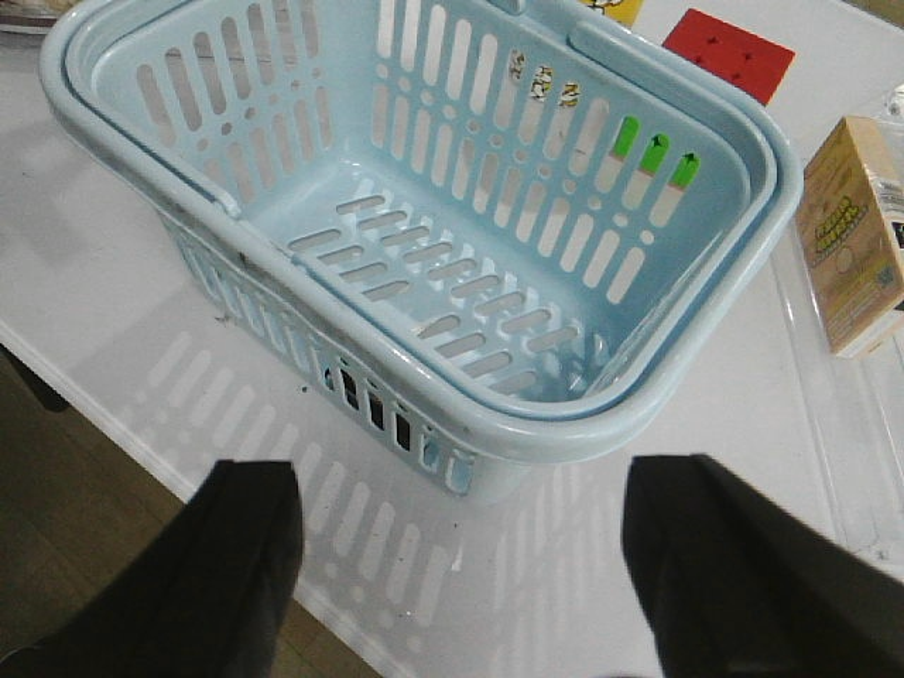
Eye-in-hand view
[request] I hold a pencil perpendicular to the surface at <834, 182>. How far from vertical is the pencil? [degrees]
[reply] 89°.
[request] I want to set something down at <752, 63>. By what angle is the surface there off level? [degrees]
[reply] 2°.
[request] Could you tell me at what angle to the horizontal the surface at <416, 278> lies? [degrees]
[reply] 1°.
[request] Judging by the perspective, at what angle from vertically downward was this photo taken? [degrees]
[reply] 31°.
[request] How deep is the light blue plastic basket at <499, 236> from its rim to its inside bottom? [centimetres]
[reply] 18.0 centimetres.
